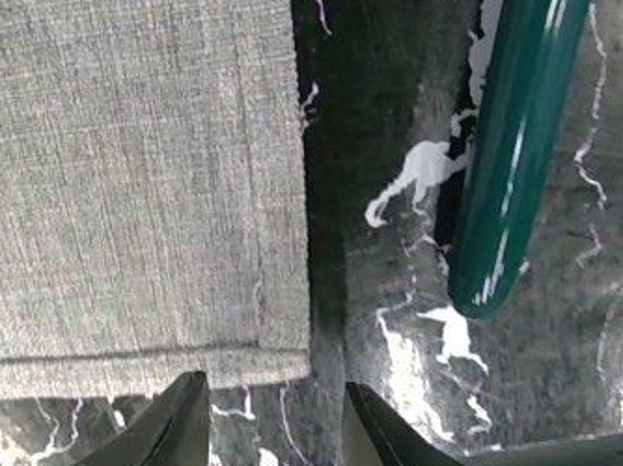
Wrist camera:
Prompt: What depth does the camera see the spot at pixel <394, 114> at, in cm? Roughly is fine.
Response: 13 cm

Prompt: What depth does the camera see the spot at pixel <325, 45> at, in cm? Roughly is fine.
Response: 13 cm

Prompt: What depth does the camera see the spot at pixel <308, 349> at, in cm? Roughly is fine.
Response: 16 cm

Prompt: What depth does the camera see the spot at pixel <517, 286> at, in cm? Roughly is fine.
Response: 15 cm

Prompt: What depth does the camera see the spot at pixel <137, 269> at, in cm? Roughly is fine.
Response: 15 cm

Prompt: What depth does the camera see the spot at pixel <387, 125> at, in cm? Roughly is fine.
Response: 13 cm

